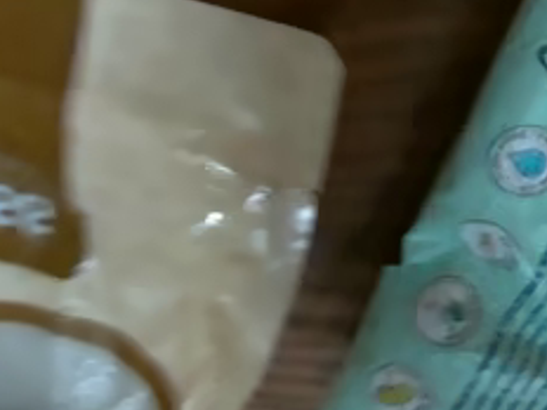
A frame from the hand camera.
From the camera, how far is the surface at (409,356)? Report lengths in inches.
5.6 inches from the camera.
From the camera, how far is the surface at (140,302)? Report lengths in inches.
6.2 inches from the camera.
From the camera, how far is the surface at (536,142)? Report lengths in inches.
4.8 inches from the camera.
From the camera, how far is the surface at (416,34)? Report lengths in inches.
5.6 inches from the camera.
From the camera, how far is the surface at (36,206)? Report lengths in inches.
6.0 inches from the camera.
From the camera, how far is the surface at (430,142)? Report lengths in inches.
5.9 inches from the camera.
